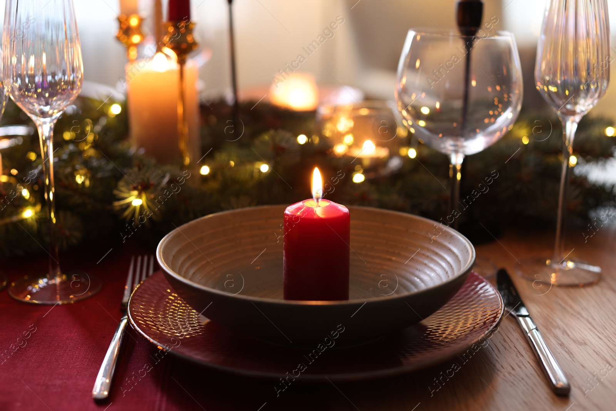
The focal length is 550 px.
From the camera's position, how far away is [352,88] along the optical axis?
2.73 m

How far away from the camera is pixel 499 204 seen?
802 mm

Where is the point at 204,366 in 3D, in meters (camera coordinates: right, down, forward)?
(-0.07, 0.11, 0.39)

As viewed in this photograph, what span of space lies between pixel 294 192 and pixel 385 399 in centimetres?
39

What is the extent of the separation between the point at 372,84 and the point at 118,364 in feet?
7.71

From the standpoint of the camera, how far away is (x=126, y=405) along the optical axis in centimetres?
40

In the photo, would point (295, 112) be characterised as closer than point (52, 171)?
No

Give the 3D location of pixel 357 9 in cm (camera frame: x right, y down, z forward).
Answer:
(27, -105, 292)

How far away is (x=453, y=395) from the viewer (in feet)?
1.34

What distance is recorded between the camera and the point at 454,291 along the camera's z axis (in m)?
0.42

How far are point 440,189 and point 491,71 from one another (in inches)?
7.7

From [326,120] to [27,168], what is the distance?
1.38ft

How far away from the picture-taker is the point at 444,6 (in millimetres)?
2217

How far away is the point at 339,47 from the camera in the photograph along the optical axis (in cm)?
330

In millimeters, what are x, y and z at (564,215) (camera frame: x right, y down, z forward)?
(317, 12, 675)

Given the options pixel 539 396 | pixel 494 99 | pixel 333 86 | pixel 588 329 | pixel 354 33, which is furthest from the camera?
pixel 354 33

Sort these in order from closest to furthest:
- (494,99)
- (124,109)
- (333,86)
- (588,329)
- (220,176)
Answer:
(588,329) → (494,99) → (220,176) → (124,109) → (333,86)

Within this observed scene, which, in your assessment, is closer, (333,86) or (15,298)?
(15,298)

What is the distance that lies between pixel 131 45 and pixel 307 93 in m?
0.89

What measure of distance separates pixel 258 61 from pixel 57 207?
2798 millimetres

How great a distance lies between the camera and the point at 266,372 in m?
0.38

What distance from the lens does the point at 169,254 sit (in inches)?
18.2

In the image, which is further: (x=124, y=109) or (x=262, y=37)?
(x=262, y=37)
